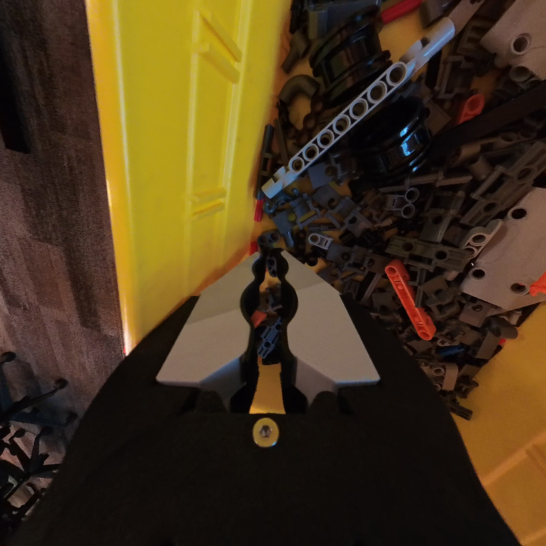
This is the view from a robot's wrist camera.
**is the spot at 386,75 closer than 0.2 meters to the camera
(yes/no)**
yes

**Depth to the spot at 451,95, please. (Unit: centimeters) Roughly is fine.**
10 centimeters

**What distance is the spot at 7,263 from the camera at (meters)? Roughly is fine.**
1.24 meters

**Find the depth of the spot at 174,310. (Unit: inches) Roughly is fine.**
4 inches

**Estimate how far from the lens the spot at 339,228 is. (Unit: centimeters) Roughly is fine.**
14 centimeters

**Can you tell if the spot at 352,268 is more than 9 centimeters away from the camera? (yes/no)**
yes

